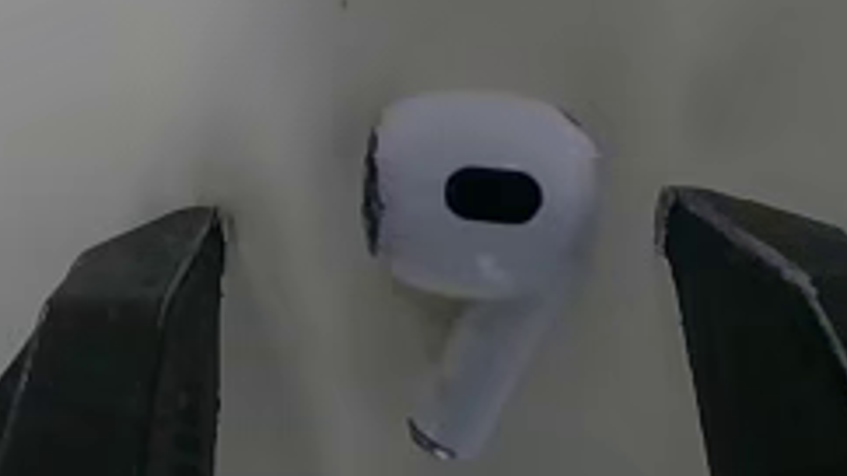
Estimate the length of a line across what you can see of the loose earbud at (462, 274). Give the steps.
Actual size ≈ 1.4 cm
Endpoints: (393, 274), (582, 274)
Apparent size = 582 - 393 = 189 px
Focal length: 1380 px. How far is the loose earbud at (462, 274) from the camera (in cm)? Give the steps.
Depth = focal length * actual size / apparent size = 1380 * 1.4 / 189 = 10.2 cm
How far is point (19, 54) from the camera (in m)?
0.098
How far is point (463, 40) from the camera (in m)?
0.098
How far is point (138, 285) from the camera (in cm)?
7.9
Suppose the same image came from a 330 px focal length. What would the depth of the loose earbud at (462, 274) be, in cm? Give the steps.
Depth = focal length * actual size / apparent size = 330 * 1.4 / 189 = 2.4 cm
